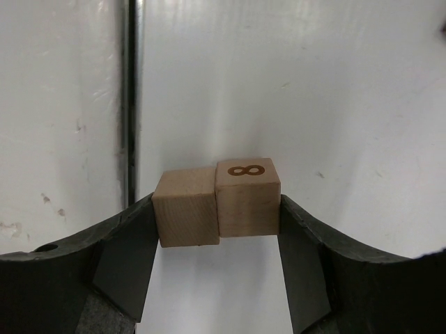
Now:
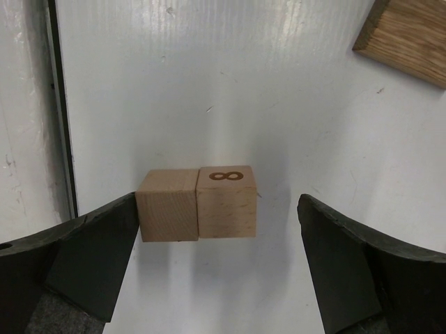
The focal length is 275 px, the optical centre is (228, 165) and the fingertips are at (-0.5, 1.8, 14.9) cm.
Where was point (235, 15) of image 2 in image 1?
out of view
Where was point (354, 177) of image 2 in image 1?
[419, 164]
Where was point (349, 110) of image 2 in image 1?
[426, 94]
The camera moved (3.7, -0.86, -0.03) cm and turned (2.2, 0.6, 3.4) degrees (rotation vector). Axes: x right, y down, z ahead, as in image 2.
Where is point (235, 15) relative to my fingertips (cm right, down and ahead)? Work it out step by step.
In image 1: out of view, so can't triangulate
Estimated depth ≈ 13.2 cm
Right of the camera = (x - centre x) × depth / focal length = (235 - 228) × 13.2 / 275 = 0.3 cm
Down from the camera = (y - centre y) × depth / focal length = (15 - 165) × 13.2 / 275 = -7.2 cm
From the fingertips = (right, down, depth) - fingertips = (0.3, -7.2, 13.2) - (-0.5, 1.8, 14.9) = (0.8, -9.0, -1.7) cm
Would closing now pinch that exact spot? no
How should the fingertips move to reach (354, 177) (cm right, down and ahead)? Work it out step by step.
In image 1: (419, 164)
Lens distortion: small
With the camera's turn undone = (419, 164) rotated by (-2.2, -0.6, -3.4) degrees = (415, 163)
Disparity in x = 415 - 354 = 61 px
Pixels from centre = 415 - 228 = 187 px
Depth = (focal length × move right - pixels from centre × move ahead) / disparity = (275 × 3.7 - 187 × (-0.03)) / 61 = (1017.5 - (-5.61)) / 61 = 1023.11 / 61 = 16.8 cm
Right of the camera = (x - centre x) × depth / focal length = (354 - 228) × 16.8 / 275 = 7.7 cm
Down from the camera = (y - centre y) × depth / focal length = (177 - 165) × 16.8 / 275 = 0.7 cm
From the fingertips = (right, down, depth) - fingertips = (7.7, 0.7, 16.8) - (-0.5, 1.8, 14.9) = (8.2, -1.1, 1.9) cm
Would closing now pinch that exact spot? no
